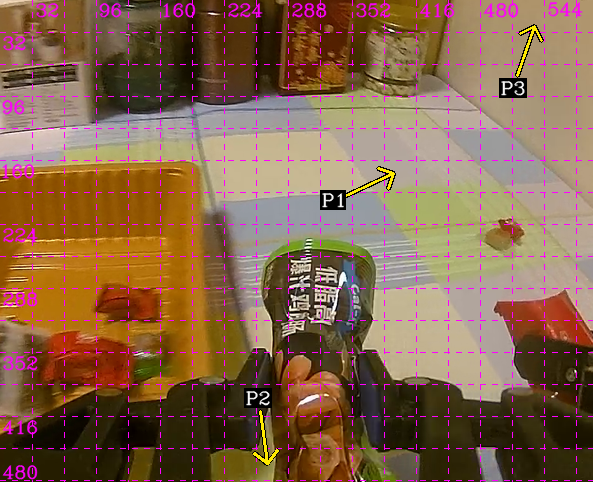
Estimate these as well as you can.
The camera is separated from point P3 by 58.0 cm.
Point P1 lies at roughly 54.4 cm from the camera.
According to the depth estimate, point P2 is 26.7 cm from the camera.
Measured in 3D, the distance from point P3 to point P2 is 65.7 cm.
